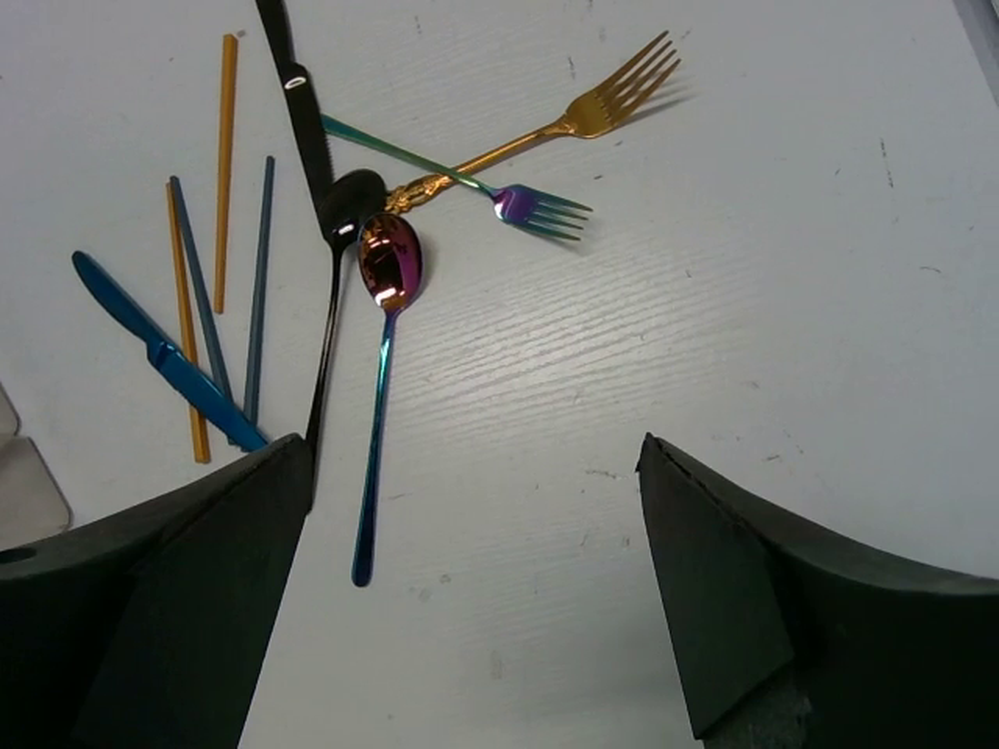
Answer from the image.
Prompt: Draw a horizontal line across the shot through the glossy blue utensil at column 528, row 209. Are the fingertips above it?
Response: no

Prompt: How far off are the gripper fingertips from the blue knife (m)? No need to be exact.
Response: 0.30 m

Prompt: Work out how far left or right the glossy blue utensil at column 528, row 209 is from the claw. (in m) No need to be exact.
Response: right 0.02 m

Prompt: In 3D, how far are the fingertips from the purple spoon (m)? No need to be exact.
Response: 0.21 m

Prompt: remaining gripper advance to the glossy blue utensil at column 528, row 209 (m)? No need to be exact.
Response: 0.21 m

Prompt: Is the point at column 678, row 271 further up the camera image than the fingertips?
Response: yes

